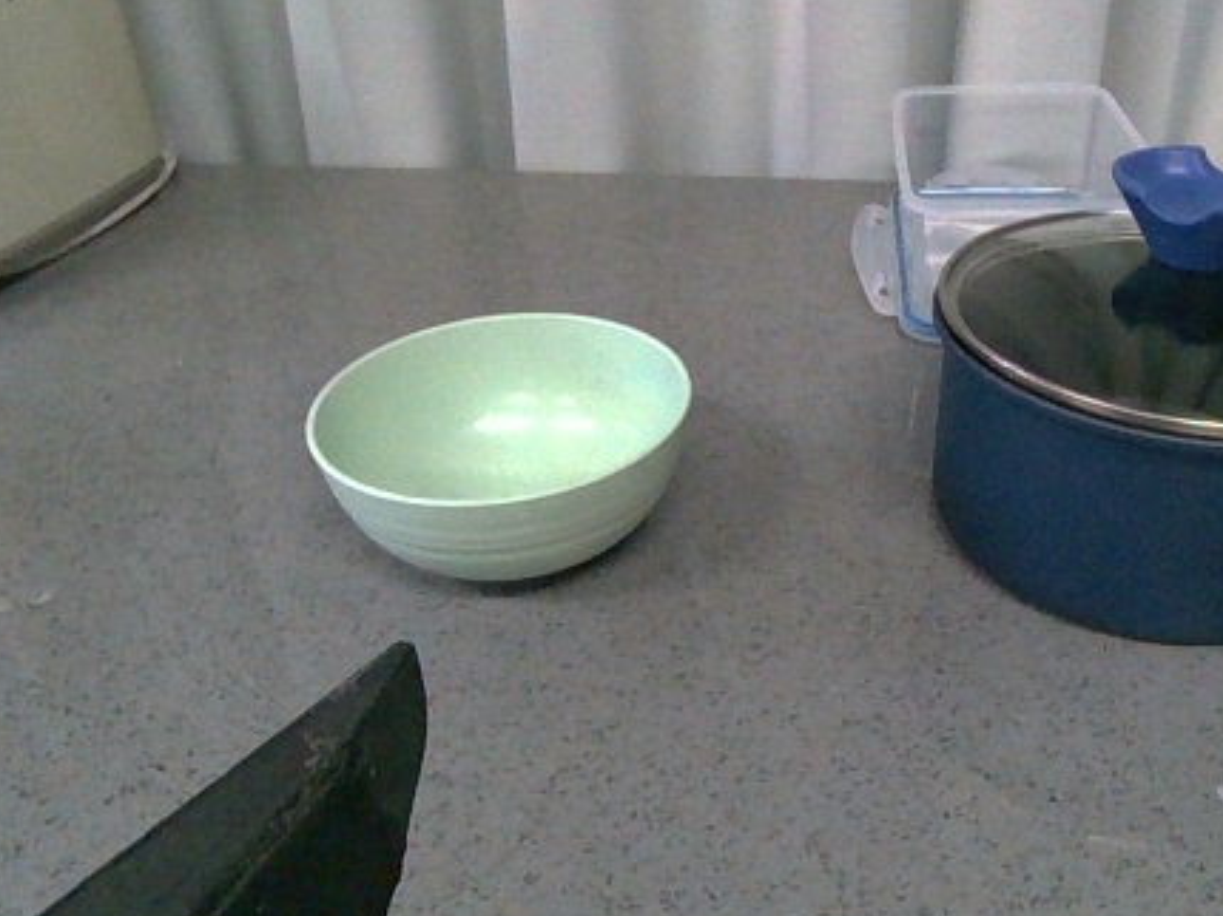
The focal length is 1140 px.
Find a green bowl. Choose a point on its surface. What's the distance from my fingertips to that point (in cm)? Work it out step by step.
Where the fingertips would meet: pixel (864, 674), depth ≈ 10.0 cm
Green bowl: pixel (493, 448), depth ≈ 45.9 cm
Forward = object depth - fingertip depth = 45.9 - 10.0 = 35.9 cm
Right of the fingertips ≈ -12.2 cm
Down from the fingertips ≈ -1.1 cm
Distance = √(forward² + right² + down²) = √(35.9² + (-12.2)² + (-1.1)²) = 37.9 cm
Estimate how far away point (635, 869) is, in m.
0.303
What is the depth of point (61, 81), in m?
0.653
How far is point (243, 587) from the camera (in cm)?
40.3
